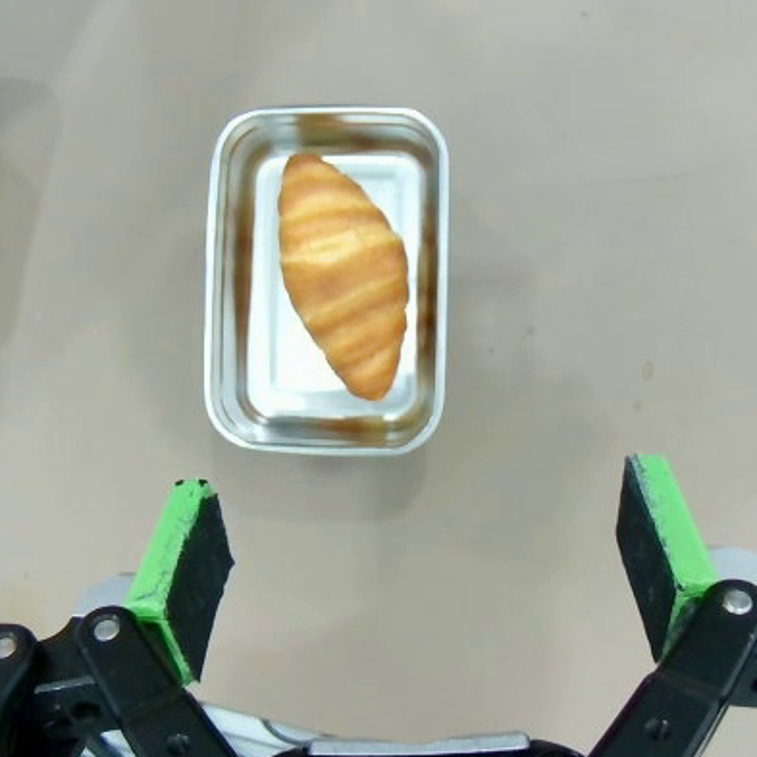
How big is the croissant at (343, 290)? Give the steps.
True size ≈ 11.8 cm
Opposite edges: (343, 174), (343, 382)
Size in the image = 382 − 174 = 208 px
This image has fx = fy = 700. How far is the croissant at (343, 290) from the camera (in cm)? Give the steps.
Distance from the camera = focal length × true size ÷ size in the image = 700 × 11.8 ÷ 208 = 39.7 cm
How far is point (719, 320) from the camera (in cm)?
41.5
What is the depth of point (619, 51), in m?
0.417
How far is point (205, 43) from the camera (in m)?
0.419
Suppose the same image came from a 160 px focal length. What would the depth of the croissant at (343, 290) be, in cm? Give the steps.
Distance from the camera = focal length × true size ÷ size in the image = 160 × 11.8 ÷ 208 = 9.1 cm
